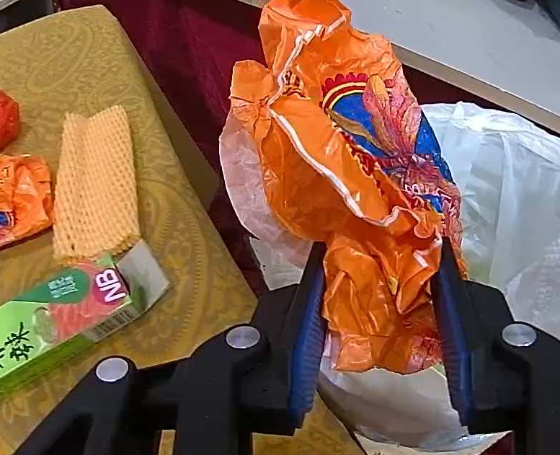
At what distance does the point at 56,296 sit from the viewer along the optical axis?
225 mm

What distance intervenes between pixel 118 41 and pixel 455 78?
35.5 centimetres

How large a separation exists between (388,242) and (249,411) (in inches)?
2.19

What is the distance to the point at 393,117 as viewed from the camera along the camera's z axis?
0.479ft

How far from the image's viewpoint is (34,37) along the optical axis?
0.439 meters

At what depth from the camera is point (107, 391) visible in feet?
0.243

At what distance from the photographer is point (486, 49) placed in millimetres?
369

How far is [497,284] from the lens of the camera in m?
0.398

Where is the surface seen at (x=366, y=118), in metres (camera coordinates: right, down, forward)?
(0.028, -0.036, 0.141)

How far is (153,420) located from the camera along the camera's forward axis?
0.078 meters

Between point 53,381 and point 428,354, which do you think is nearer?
point 428,354

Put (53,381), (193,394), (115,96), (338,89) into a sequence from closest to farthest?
(193,394) < (338,89) < (53,381) < (115,96)

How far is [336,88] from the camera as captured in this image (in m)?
0.141

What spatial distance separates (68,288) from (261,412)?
0.626ft

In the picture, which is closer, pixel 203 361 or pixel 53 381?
pixel 203 361

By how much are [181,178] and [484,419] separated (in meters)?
0.286

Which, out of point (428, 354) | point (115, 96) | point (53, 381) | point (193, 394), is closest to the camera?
point (193, 394)

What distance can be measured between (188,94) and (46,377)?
2.157 ft

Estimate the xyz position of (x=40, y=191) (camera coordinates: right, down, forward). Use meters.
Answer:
(-0.170, -0.016, 0.280)

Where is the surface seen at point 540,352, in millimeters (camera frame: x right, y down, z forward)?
(45, 25, 69)

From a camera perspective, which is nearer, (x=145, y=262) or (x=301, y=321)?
(x=301, y=321)

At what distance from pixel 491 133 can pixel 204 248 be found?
239mm

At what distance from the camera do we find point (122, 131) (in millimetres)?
321
